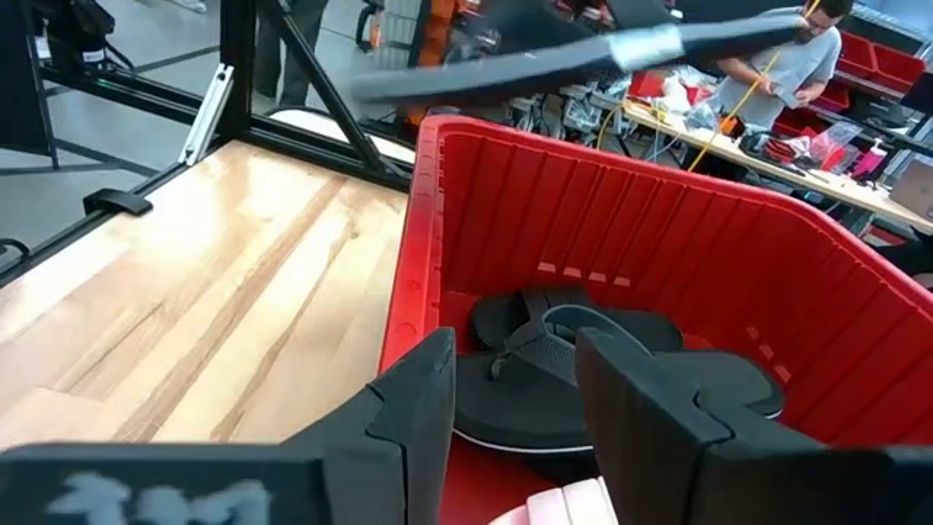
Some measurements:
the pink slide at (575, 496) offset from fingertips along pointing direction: 13.0 cm
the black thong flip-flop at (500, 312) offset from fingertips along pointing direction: 38.9 cm
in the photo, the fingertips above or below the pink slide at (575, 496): above
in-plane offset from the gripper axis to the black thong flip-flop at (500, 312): right by 2.5 cm, down by 18.4 cm
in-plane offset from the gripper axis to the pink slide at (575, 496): right by 5.6 cm, down by 18.4 cm
